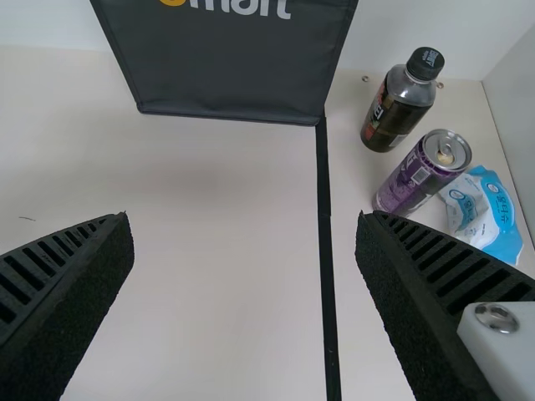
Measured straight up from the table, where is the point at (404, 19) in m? 0.103 m.
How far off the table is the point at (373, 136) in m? 0.030 m.
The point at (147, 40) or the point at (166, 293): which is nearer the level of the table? The point at (166, 293).
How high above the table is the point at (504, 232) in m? 0.058 m.
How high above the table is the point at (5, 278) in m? 0.352 m.
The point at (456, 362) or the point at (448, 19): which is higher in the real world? The point at (456, 362).
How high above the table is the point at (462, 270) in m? 0.360 m.
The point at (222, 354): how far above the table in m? 0.000 m.
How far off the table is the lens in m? 0.433 m.
